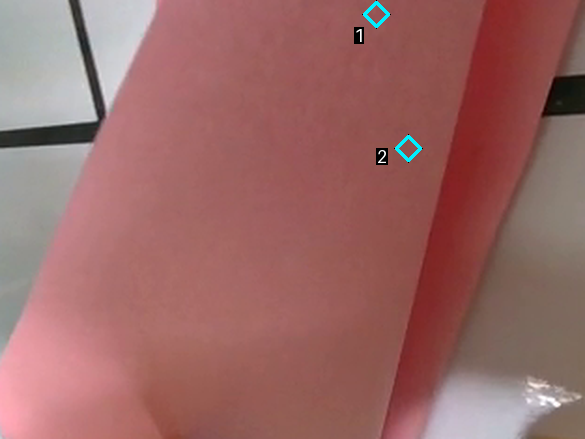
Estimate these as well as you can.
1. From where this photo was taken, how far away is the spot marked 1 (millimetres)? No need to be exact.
72
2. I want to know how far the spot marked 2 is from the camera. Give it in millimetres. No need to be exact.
76
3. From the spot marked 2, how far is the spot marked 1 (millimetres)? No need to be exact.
14
